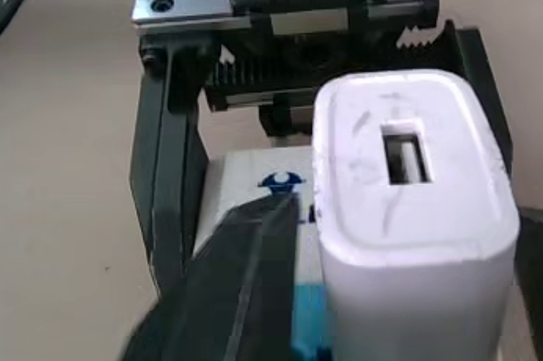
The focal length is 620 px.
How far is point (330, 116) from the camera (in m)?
0.096
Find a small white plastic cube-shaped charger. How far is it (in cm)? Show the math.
Pixel: (413, 278)
Edges: (325, 278), (514, 257)
Apparent size = √((514 - 325)² + (278 - 257)²) = 190 px
Actual size ≈ 2.5 cm
Depth = focal length × actual size / apparent size = 620 × 2.5 / 190 = 8.2 cm
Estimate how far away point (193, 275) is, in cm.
7.6
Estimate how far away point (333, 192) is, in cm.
8.5
